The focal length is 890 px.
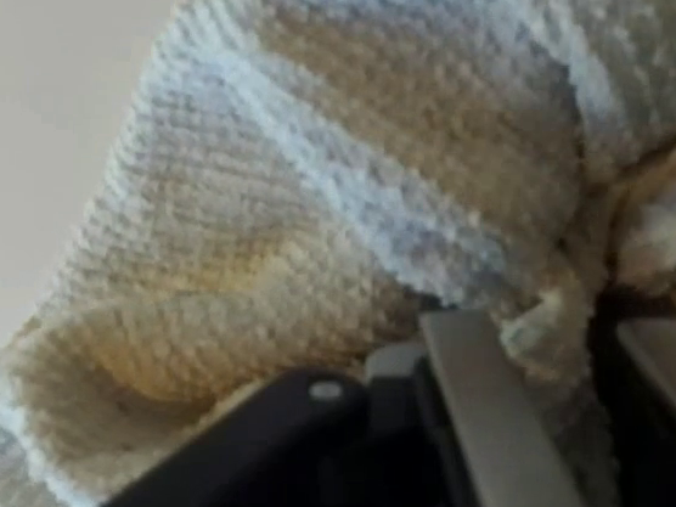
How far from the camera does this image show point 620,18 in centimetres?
12.1

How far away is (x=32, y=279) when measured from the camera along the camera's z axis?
218 mm

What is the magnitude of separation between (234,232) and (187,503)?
0.07 metres

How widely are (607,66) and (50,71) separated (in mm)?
136

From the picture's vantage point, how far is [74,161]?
20.9 centimetres

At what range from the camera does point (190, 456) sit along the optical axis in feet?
0.34

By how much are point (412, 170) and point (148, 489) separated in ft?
0.19

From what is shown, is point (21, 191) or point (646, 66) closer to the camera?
point (646, 66)

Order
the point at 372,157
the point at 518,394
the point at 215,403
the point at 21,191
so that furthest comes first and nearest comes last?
the point at 21,191 > the point at 215,403 > the point at 372,157 > the point at 518,394

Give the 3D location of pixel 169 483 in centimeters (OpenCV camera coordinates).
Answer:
(-1.8, 2.5, 9.7)

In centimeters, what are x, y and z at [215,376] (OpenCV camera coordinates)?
(-2.0, 2.1, 15.2)

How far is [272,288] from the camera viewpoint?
0.489ft

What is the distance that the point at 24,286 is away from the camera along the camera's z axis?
0.720 feet

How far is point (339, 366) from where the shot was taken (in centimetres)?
15.0

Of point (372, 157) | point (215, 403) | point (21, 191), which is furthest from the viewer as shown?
point (21, 191)

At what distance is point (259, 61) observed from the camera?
0.447 ft

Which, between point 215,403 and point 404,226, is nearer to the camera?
point 404,226

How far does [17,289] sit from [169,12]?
79 millimetres

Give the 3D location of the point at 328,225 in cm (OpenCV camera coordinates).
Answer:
(-0.1, -0.5, 14.7)

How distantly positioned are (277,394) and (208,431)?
0.01m

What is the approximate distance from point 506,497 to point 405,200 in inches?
2.04

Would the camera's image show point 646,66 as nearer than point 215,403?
Yes

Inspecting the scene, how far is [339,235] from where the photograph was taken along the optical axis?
145 mm
